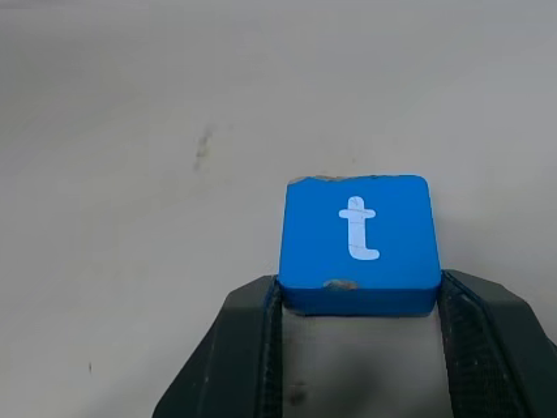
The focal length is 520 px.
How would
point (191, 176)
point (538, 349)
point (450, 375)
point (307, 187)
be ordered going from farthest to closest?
1. point (191, 176)
2. point (307, 187)
3. point (450, 375)
4. point (538, 349)

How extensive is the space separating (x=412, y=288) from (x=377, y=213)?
19 millimetres

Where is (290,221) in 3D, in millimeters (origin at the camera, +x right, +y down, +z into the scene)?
(3, 3, 104)

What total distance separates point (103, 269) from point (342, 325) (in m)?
0.056

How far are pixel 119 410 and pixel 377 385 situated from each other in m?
0.048

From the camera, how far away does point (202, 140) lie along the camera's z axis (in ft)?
0.497

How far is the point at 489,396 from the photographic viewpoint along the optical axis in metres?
0.066

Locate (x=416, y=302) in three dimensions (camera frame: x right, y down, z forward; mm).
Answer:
(26, 17, 94)

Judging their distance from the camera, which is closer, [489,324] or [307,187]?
[489,324]

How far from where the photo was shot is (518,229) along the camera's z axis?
0.384 ft

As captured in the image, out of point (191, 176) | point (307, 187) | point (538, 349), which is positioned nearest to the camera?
point (538, 349)

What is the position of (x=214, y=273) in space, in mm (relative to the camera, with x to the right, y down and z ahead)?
(-14, 15, 116)

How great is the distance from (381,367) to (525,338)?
0.114ft

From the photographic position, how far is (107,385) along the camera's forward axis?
0.099m

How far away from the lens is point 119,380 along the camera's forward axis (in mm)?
100

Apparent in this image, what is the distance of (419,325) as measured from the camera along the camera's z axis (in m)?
0.101

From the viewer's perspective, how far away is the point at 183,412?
63mm

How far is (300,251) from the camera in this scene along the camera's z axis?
9.8 cm

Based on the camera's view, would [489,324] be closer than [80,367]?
Yes

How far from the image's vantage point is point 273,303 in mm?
85

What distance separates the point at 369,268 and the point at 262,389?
1.47 inches

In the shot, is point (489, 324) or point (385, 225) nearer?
point (489, 324)

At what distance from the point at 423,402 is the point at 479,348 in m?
0.024
